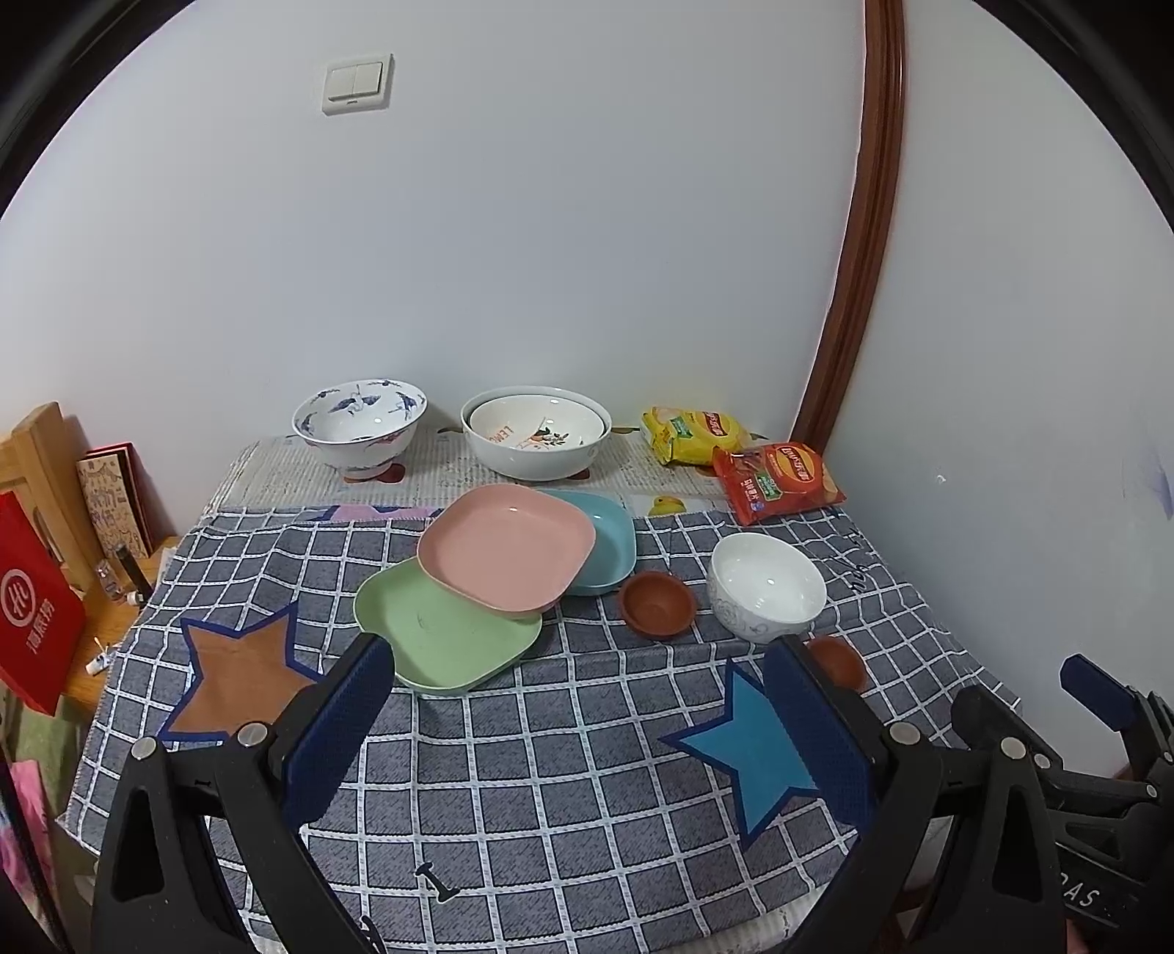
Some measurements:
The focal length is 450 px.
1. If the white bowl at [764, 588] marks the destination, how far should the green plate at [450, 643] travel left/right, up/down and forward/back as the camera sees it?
300 millimetres to the right; 30 millimetres up; 85 millimetres forward
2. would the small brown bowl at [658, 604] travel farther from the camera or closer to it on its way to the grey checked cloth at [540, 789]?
closer
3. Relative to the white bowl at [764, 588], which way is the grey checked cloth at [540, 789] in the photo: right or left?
left
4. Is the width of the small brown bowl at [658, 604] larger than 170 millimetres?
no
